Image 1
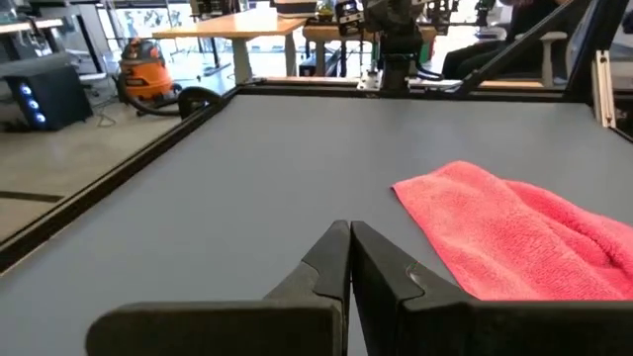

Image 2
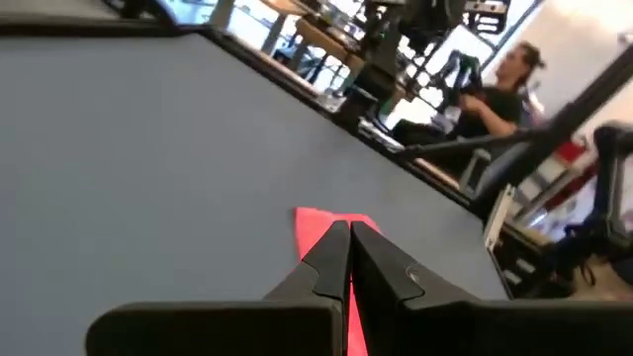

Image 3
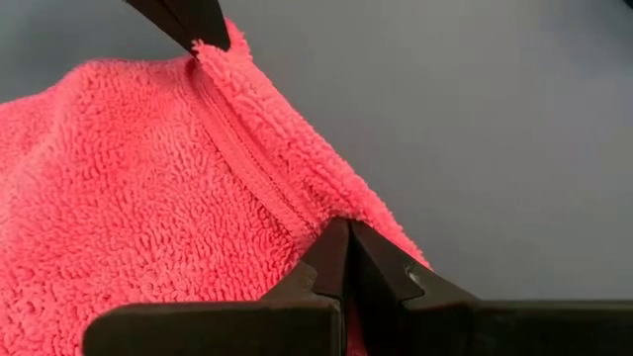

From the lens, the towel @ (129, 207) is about 0.119 m away.
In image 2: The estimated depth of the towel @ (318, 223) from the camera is 0.406 m.
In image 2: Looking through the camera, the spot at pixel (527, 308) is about 0.035 m away.
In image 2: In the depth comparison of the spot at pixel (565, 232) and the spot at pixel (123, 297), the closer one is the spot at pixel (123, 297).
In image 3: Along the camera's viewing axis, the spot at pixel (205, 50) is 0.120 m out.
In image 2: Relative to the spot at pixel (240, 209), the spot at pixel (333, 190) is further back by 0.148 m.
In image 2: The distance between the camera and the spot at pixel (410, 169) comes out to 0.753 m.
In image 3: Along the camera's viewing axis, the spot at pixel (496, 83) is 0.121 m out.
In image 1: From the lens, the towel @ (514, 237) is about 0.311 m away.
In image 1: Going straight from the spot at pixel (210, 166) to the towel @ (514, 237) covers 0.406 m.
